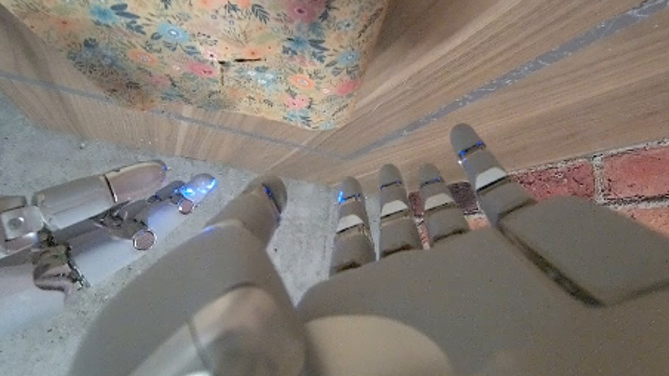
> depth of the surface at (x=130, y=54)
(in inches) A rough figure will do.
10 inches
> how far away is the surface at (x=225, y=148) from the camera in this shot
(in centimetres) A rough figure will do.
57 centimetres
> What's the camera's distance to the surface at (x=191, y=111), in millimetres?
426 millimetres
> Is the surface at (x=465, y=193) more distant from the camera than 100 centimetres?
No
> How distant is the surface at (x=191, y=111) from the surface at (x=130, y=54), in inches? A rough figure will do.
7 inches
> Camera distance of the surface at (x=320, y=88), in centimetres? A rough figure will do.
27 centimetres
